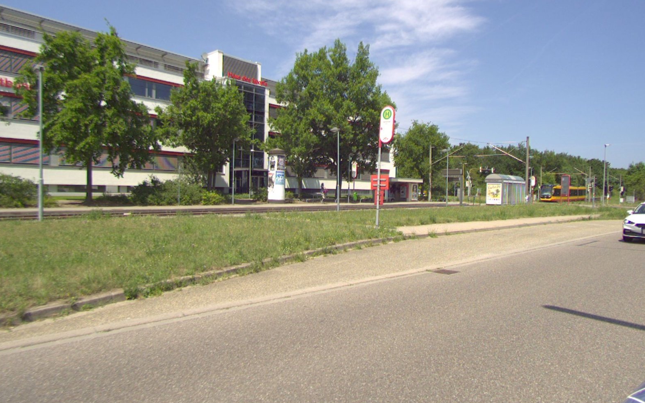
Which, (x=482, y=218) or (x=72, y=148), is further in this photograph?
(x=72, y=148)

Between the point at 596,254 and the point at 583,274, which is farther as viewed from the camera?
the point at 596,254

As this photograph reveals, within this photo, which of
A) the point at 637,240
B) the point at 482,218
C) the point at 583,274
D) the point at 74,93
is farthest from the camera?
the point at 74,93

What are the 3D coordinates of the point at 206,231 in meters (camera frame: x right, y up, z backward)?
(-3.03, -0.76, -10.63)

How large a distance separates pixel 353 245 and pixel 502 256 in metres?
3.79

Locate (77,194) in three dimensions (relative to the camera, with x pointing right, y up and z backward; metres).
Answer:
(-19.92, 0.56, -32.70)

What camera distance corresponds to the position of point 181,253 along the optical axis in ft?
25.5

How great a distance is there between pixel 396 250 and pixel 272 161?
23.2 metres

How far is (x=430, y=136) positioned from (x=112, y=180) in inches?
1487

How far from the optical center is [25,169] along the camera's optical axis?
30.0m

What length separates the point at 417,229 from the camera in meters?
14.7

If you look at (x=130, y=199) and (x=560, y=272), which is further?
(x=130, y=199)

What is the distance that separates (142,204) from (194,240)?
17487mm

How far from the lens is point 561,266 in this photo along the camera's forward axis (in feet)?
29.4

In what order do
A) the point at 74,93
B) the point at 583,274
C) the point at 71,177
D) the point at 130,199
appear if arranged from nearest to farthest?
the point at 583,274
the point at 74,93
the point at 130,199
the point at 71,177

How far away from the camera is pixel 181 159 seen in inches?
1555

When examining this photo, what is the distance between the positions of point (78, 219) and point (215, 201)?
16.1m

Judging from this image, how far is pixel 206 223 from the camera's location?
12105 mm

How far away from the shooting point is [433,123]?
178ft

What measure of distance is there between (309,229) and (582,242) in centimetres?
905

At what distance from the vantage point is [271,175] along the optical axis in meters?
32.8

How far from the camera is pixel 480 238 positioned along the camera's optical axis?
13.7 meters

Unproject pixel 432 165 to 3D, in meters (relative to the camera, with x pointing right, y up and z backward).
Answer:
(14.41, 4.58, -53.63)
